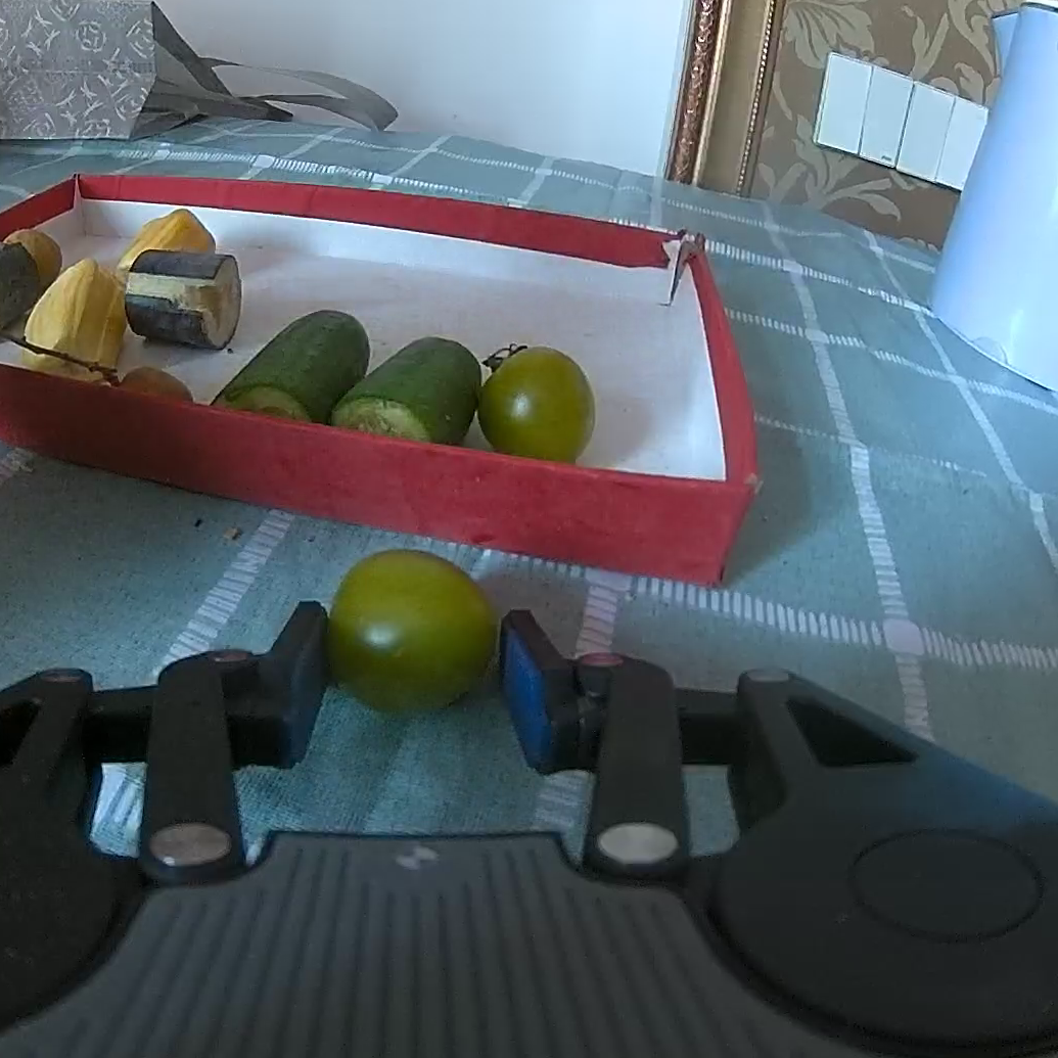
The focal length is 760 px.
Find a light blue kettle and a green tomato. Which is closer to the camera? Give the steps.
Light blue kettle: at (1052, 251), depth ≈ 32.2 cm
Green tomato: at (411, 625), depth ≈ 12.8 cm
Depths: 12.8 < 32.2
Answer: green tomato
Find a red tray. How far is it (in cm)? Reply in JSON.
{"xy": [654, 523], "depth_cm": 18.4}
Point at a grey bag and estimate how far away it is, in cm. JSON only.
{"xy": [41, 66], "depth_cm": 52.9}
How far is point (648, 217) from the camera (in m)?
0.478
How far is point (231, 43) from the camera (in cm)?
78.1
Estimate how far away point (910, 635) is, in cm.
18.1
